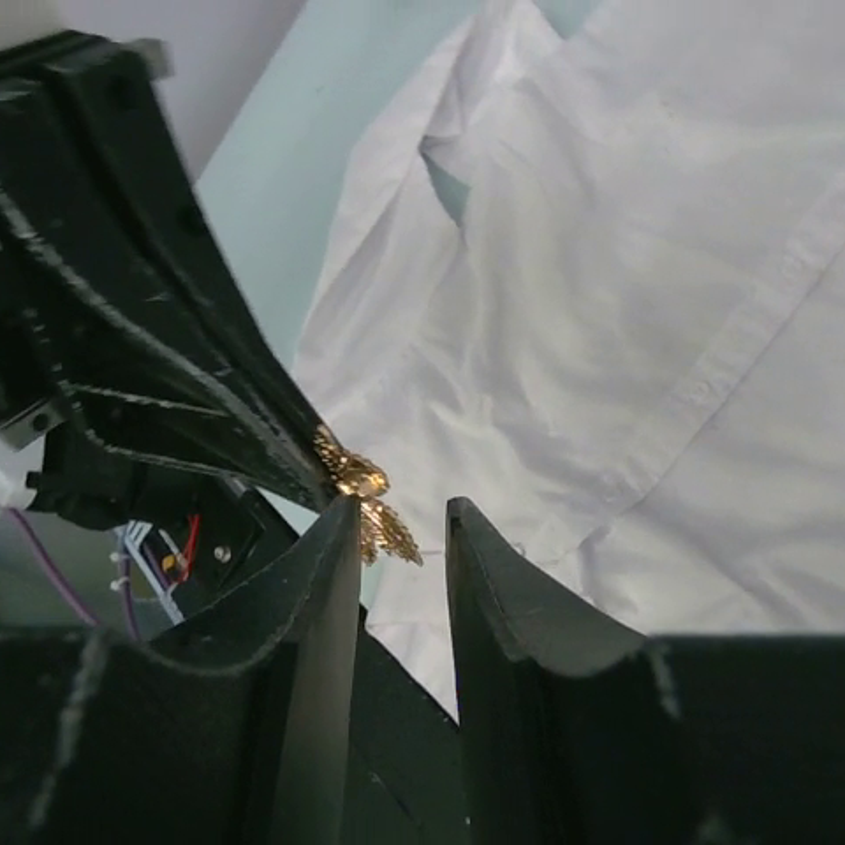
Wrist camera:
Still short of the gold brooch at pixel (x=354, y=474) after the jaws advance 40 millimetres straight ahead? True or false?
false
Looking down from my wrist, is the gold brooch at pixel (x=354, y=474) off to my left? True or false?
true
